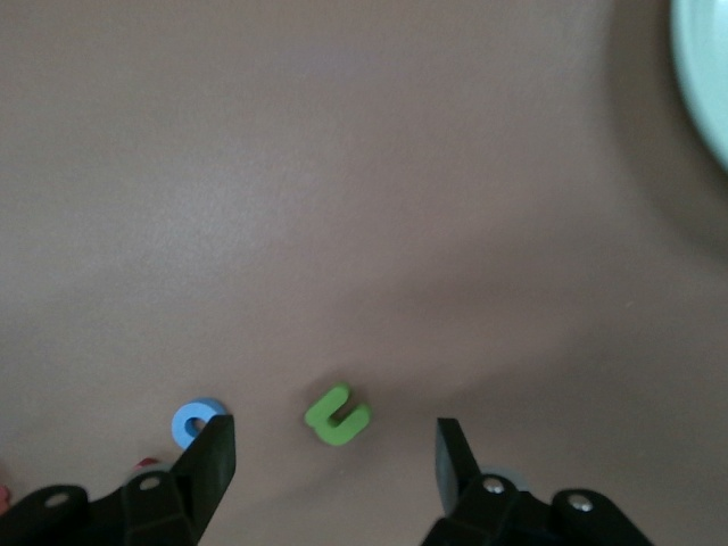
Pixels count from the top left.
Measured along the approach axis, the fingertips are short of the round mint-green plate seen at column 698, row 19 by 1.1 inches.
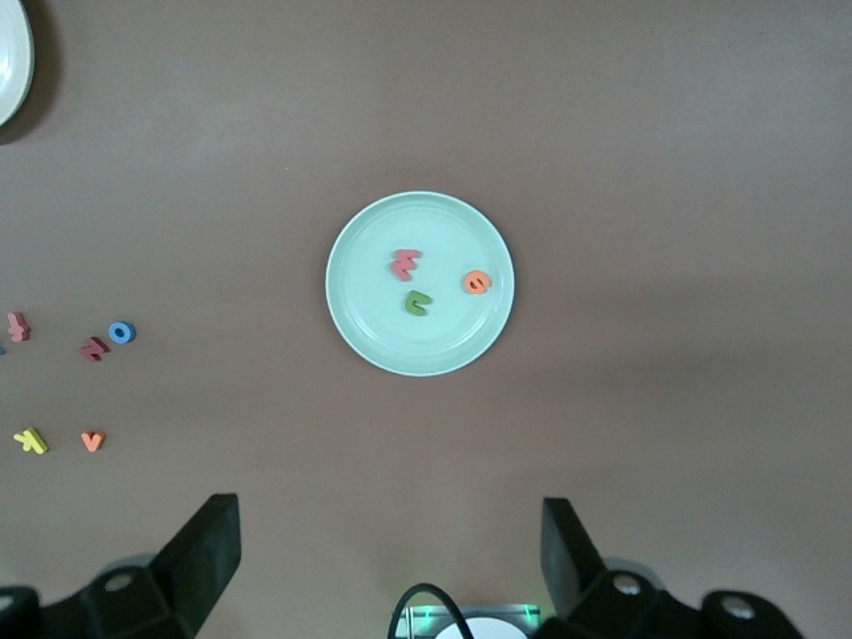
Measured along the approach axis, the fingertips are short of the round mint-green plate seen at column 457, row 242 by 15.8 inches.
